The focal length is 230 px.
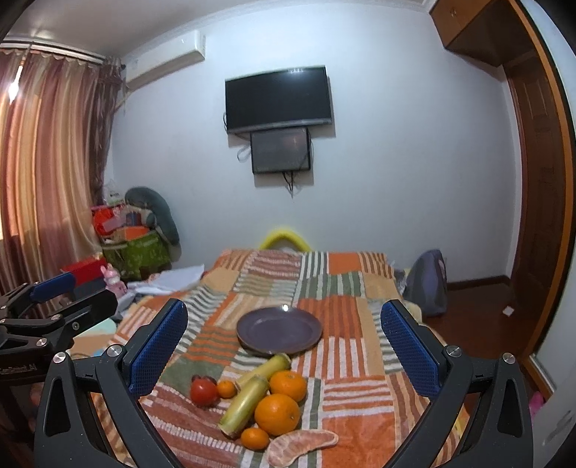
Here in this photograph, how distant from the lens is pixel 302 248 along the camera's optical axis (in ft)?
5.325

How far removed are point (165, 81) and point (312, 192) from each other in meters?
1.641

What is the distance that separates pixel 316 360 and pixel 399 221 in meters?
1.366

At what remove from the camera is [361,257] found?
0.813 meters

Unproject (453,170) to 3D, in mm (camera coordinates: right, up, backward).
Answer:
(1224, 478, -1336)

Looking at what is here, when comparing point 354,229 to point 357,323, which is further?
point 354,229

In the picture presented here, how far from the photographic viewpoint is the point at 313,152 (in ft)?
4.863

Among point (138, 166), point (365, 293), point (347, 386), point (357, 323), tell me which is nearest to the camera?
point (347, 386)

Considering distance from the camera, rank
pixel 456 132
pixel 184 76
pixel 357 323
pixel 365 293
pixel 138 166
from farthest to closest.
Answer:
pixel 138 166 → pixel 184 76 → pixel 456 132 → pixel 365 293 → pixel 357 323

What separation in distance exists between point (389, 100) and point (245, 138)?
1072 mm

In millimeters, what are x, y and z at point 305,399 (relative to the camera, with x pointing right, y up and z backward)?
(30, -273, -309)

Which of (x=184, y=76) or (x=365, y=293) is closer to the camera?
(x=365, y=293)

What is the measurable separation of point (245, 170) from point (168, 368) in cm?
142.8

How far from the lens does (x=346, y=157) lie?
1.458m

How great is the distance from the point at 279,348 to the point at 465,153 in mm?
1824

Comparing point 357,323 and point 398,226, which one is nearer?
point 357,323

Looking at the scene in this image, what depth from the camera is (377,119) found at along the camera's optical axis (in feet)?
4.449

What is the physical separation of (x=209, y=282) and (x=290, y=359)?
43.2cm

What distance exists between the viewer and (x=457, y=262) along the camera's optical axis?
1.491m

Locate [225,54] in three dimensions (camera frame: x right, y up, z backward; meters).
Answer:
(-0.485, 1.442, -1.372)

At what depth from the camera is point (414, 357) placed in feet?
0.243

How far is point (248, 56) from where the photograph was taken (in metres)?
1.360

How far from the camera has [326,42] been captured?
1.252 meters
